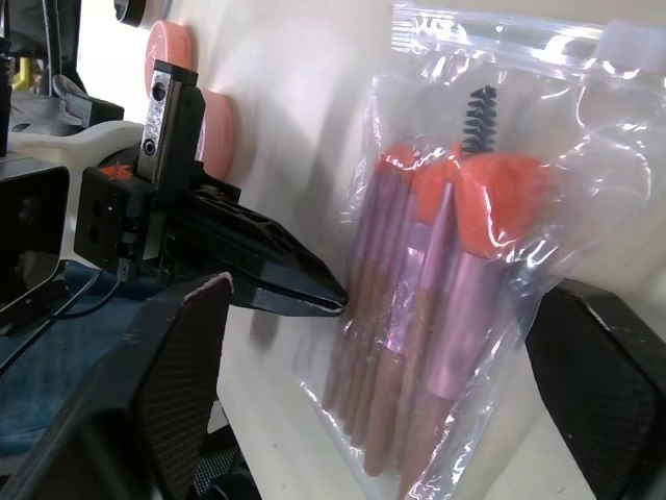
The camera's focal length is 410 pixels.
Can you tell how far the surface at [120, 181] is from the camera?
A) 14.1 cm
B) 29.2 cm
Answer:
A) 14.1 cm
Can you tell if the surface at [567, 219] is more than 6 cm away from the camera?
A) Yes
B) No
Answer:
A) Yes
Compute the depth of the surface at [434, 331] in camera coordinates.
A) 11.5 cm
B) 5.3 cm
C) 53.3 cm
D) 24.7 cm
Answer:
A) 11.5 cm
